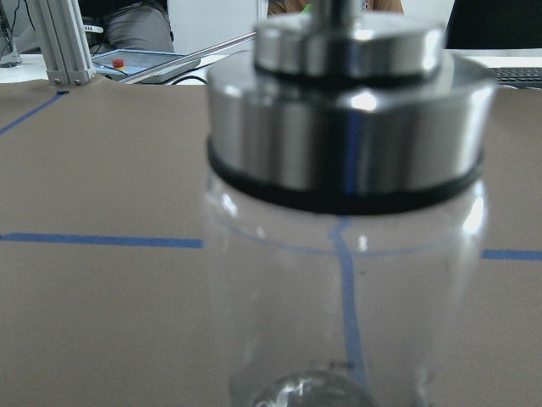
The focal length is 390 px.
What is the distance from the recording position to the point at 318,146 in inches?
11.14

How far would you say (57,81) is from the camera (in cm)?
61.1

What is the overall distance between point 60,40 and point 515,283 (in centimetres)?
64.1

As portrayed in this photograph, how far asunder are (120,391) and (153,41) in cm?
139.8

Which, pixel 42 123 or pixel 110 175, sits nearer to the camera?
pixel 110 175

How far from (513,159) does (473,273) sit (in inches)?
8.06

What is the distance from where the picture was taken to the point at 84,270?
267mm

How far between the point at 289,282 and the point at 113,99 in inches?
18.04

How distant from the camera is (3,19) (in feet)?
3.637

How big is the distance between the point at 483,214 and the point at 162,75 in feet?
2.752

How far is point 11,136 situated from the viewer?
0.462 m

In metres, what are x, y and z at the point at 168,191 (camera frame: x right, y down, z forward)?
(-0.094, -0.010, 0.356)

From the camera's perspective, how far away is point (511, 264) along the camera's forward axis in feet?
0.885

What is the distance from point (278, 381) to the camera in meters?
0.201

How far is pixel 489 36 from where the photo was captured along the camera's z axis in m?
0.686

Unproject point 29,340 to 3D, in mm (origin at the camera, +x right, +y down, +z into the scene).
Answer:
(-136, 77, 219)

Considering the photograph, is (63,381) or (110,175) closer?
(63,381)

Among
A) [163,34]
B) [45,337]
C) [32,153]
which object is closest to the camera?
[45,337]

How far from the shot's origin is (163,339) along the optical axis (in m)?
0.219

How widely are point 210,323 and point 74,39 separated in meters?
0.531

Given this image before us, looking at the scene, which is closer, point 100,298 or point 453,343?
point 453,343

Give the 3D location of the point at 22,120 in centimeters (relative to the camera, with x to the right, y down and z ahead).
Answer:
(-32.2, -10.5, 50.3)

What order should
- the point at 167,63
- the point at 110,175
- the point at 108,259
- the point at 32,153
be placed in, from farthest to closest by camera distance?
the point at 167,63, the point at 32,153, the point at 110,175, the point at 108,259
